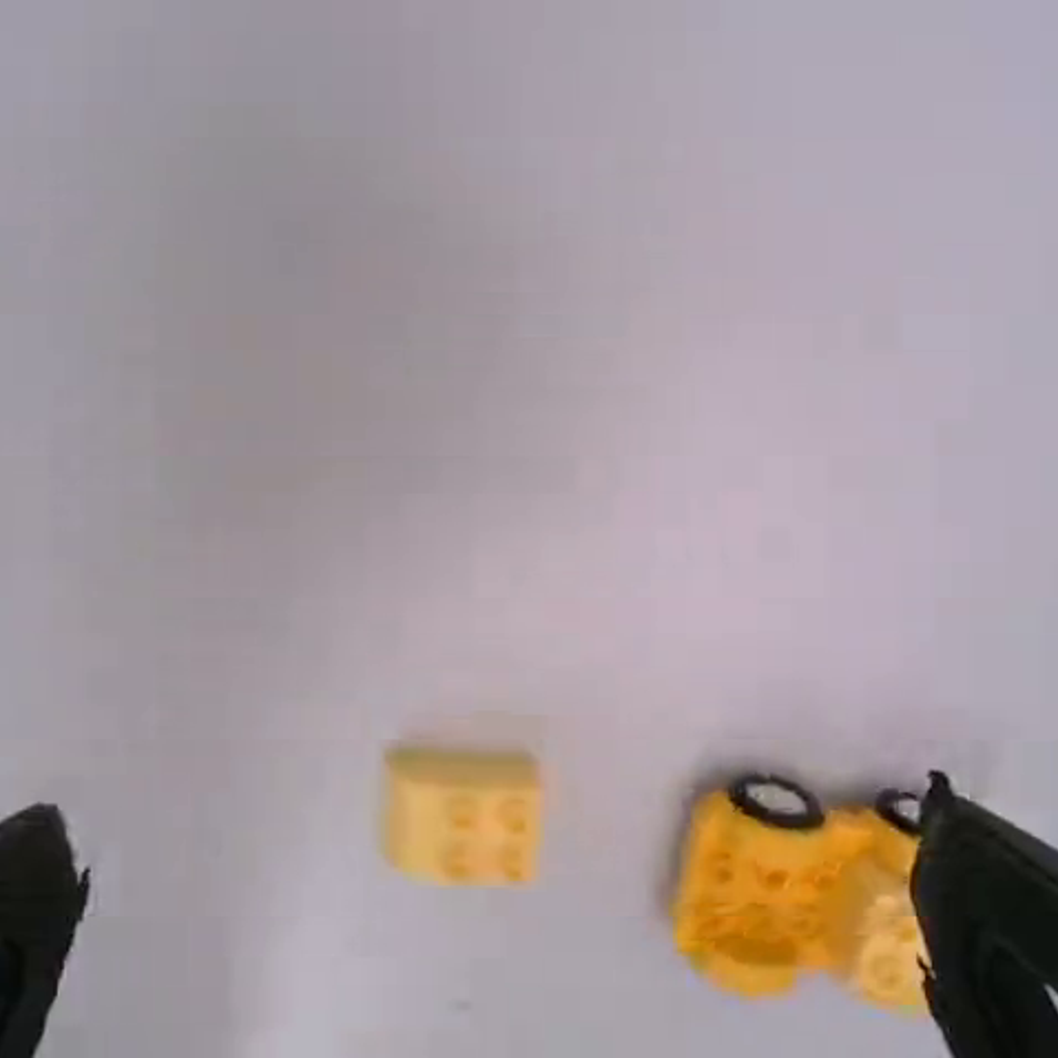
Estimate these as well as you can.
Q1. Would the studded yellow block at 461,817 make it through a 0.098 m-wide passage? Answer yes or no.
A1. yes

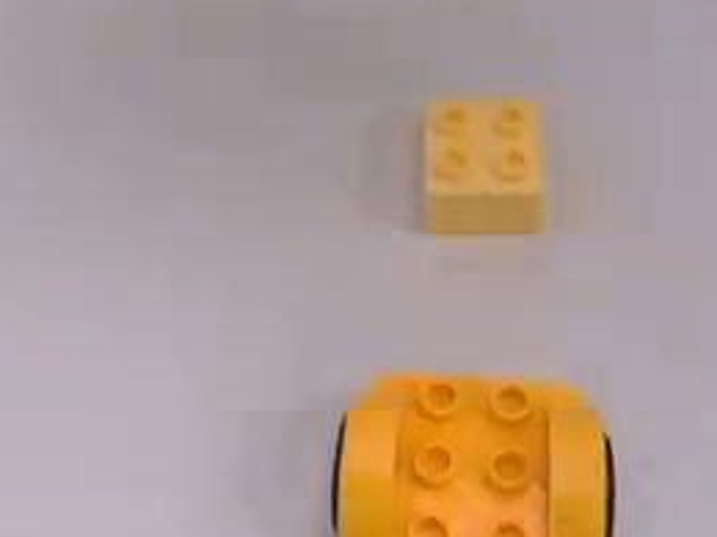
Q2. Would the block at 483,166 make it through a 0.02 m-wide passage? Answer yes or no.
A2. no

